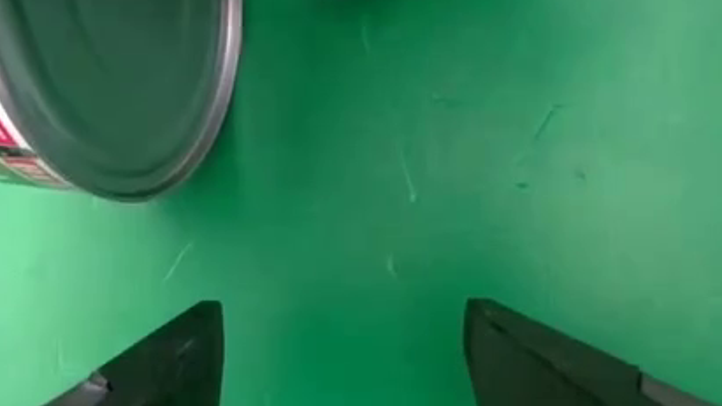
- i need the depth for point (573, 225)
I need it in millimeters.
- roughly 129 millimeters
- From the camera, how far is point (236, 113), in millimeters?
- roughly 147 millimeters
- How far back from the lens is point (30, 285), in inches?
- roughly 6.0 inches
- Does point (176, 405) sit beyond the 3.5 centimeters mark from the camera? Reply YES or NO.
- YES
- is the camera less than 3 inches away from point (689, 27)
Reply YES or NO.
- NO
